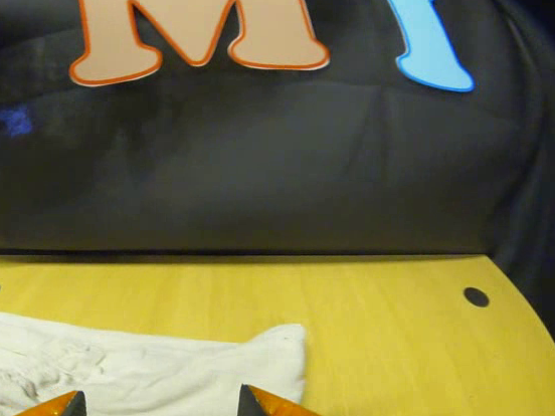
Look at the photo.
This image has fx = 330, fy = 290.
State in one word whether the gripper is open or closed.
Open
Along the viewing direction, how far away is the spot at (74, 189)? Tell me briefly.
0.421 meters or so.
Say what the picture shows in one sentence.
The picture shows a gripper's view of pale fabric lying on a yellow table in front of a black backdrop with large colourful letters.
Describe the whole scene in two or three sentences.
A piece of white or cream fabric lies on a yellow tabletop, with the orange and black tips of a gripper at the bottom edge. A small dark round spot, which may be a cable hole, is near the right side of the table. Behind the table hangs a black covering with the lower parts of a tan, orange-edged letter and a light blue letter on it.
